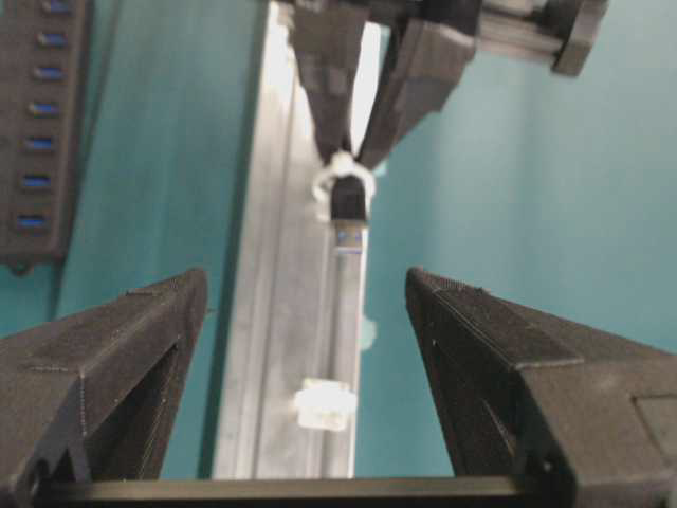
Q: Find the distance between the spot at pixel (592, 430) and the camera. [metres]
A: About 0.072 metres from the camera.
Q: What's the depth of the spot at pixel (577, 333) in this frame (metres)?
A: It's roughly 0.095 metres from the lens.
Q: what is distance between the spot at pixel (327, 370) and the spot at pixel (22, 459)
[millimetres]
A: About 230 millimetres, straight-line.
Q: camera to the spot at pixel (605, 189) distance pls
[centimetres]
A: The camera is 35.5 centimetres from the spot at pixel (605, 189).
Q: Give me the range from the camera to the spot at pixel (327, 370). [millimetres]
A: I'd estimate 294 millimetres.
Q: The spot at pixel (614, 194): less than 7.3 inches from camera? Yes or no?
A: no
